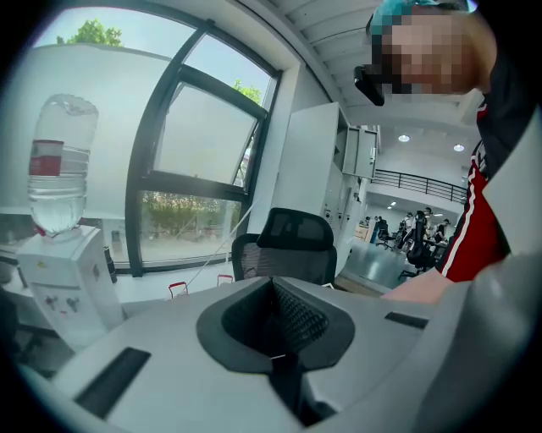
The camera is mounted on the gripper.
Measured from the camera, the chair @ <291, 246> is 54.6 centimeters away.
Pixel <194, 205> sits 101.0 centimeters from the camera.
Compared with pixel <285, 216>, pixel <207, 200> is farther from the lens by 53.8 centimeters.
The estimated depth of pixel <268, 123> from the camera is 115.4 centimeters.
